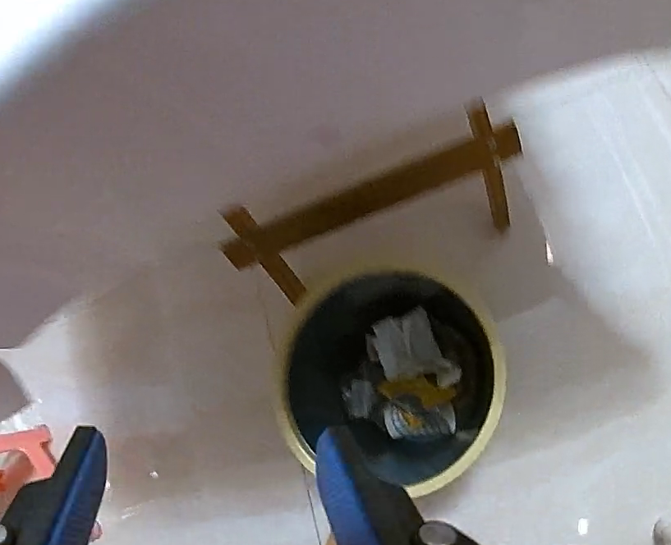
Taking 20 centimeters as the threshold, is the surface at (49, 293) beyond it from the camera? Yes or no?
yes

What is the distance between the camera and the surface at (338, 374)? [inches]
about 25.7 inches

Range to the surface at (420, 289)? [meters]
about 0.548 meters

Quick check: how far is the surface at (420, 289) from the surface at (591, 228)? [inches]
about 12.9 inches

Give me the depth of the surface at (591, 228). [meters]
about 0.674 meters

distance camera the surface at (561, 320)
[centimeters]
about 66.6 centimeters

